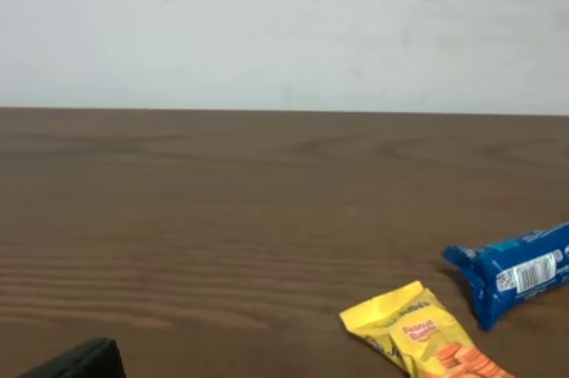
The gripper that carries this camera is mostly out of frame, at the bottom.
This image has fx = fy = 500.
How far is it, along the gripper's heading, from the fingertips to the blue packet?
The along-axis distance from the fingertips to the blue packet works out to 194 mm.
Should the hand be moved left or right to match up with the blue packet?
Horizontally, the blue packet is offset from the gripper to the right.
